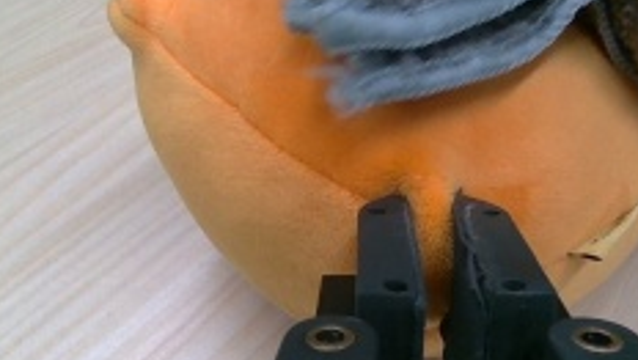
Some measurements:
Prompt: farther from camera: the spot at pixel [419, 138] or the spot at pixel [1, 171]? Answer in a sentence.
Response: The spot at pixel [1, 171] is further away.

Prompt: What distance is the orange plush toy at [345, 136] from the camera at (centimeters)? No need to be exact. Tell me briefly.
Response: Roughly 11 cm from the viewpoint.

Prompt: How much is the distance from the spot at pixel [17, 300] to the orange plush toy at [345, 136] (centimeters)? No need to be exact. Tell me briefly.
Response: ~14 cm

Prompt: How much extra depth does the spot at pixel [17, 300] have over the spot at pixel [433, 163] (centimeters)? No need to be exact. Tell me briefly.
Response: About 9 cm further away.

